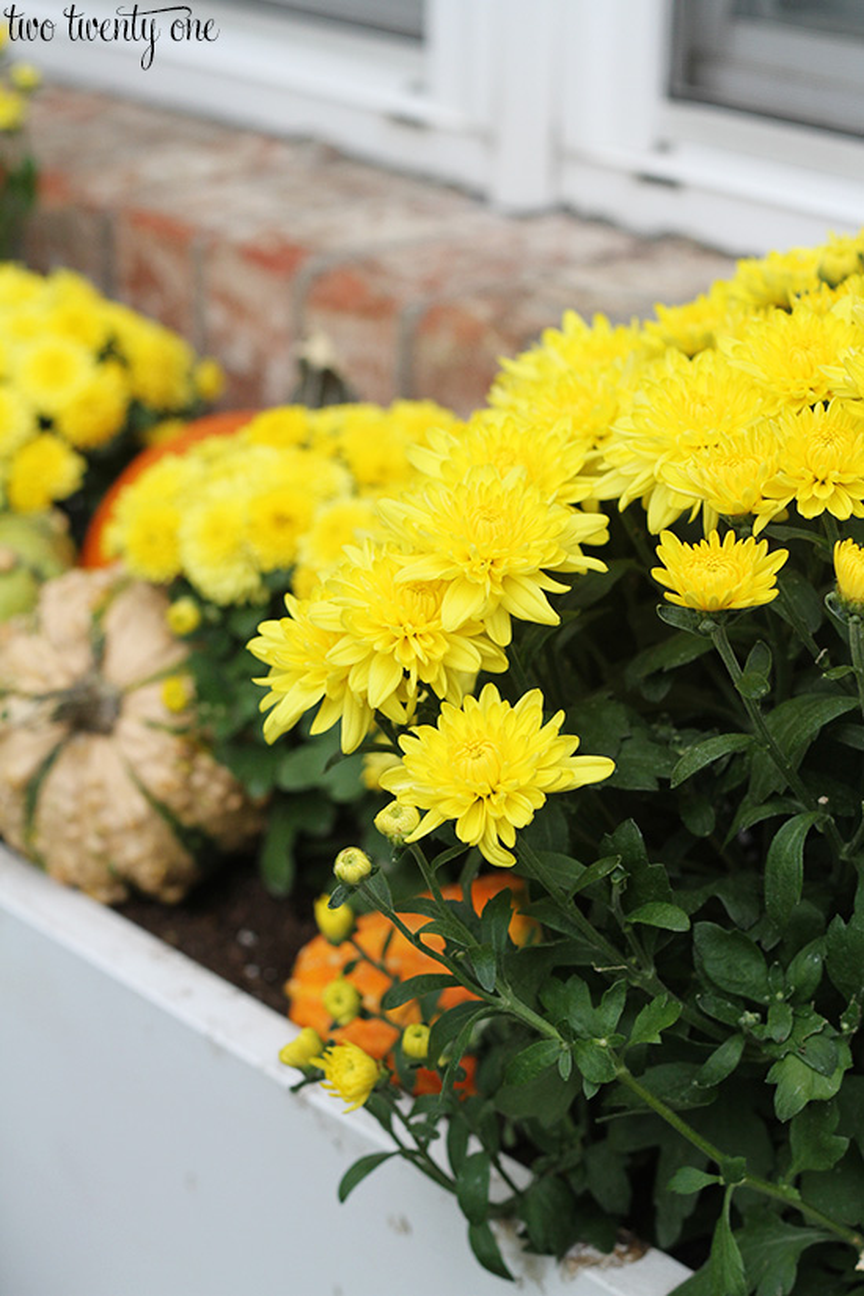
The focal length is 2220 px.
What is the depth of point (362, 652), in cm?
55.9
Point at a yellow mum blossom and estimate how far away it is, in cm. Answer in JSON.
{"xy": [489, 770], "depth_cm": 54.2}
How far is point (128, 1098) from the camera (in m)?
0.78
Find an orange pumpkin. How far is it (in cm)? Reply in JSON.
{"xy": [377, 981], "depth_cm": 74.4}
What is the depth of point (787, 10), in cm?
95.3
